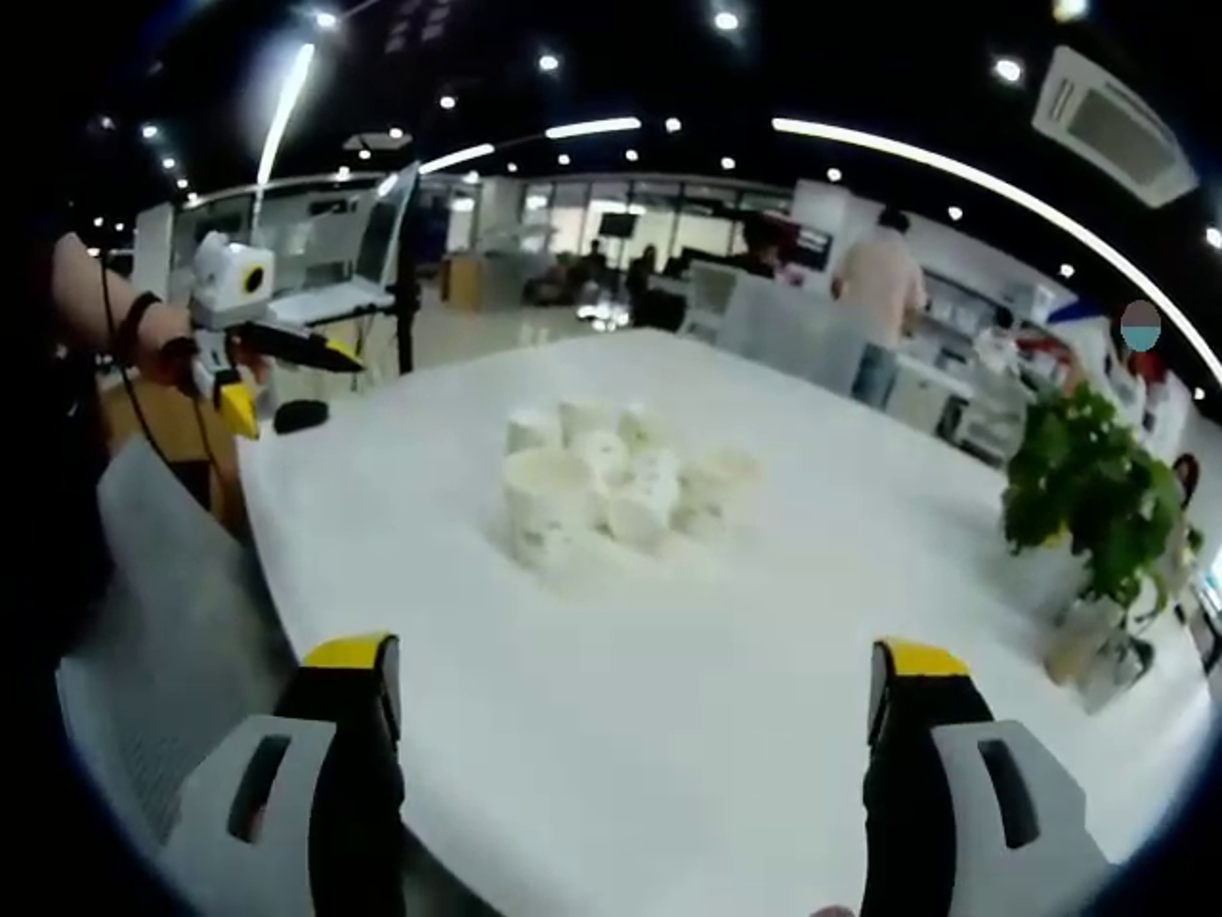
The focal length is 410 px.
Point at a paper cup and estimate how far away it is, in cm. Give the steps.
Pixel: (531, 428)
Edge pixels: (506, 431), (560, 431)
Apparent size = 560 - 506 = 54 px
Physical size ≈ 5.3 cm
Distance from the camera = focal length * physical size / apparent size = 410 * 5.3 / 54 = 40.2 cm
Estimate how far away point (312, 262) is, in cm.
367.6
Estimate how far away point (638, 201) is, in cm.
496.6
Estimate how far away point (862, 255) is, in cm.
188.0
